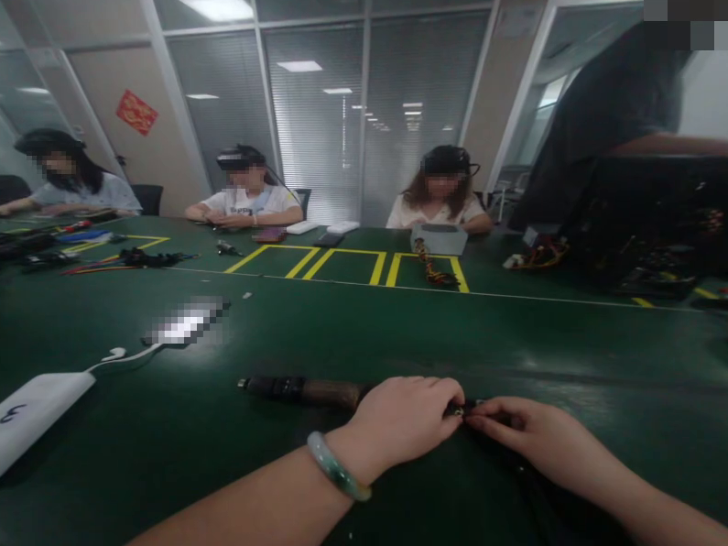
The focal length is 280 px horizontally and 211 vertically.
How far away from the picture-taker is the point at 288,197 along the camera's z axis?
138.4cm

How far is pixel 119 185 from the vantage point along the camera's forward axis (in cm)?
154.5

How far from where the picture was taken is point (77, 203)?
1487 millimetres

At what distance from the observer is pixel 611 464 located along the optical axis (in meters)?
0.243

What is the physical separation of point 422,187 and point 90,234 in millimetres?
1330

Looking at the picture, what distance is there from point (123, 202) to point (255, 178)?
35.74 inches

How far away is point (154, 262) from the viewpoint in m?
0.766

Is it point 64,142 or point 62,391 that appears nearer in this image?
point 62,391

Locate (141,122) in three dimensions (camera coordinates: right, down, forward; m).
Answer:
(-2.188, -1.960, 2.773)

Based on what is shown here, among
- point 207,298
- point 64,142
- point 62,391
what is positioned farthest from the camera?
point 64,142

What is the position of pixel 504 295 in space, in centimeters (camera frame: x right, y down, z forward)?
(30.8, 6.9, 64.8)

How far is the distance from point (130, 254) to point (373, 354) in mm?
830

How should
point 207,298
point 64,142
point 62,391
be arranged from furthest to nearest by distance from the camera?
point 64,142, point 207,298, point 62,391

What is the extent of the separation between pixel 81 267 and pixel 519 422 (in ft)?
3.491

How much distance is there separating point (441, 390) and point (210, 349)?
35.7cm

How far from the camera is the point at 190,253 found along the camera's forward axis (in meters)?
0.841

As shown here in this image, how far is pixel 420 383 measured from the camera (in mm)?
308

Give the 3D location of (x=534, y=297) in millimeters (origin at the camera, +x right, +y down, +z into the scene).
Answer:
(368, 73, 641)

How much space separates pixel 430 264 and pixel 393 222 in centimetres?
65.8

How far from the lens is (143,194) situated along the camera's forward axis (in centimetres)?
167.5

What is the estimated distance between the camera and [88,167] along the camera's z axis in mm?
1489

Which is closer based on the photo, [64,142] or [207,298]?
[207,298]
